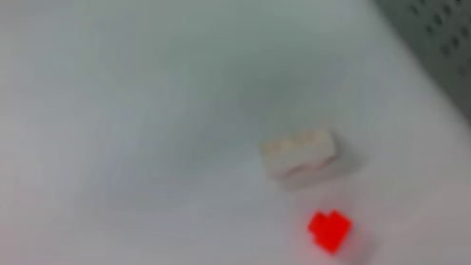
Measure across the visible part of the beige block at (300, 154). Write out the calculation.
Physical size ≈ 2.0 cm
Edges: (294, 134), (308, 176)
Size in the image = √((308 - 294)² + (176 - 134)²) = 44 px
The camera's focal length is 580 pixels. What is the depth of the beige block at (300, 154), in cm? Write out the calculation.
Distance from the camera = focal length × physical size / size in the image = 580 × 2.0 / 44 = 26.4 cm
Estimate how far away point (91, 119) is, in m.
0.280
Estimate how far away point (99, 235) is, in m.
0.262
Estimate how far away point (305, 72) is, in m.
0.279
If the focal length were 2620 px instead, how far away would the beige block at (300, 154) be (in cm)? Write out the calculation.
Distance from the camera = focal length × physical size / size in the image = 2620 × 2.0 / 44 = 119.1 cm
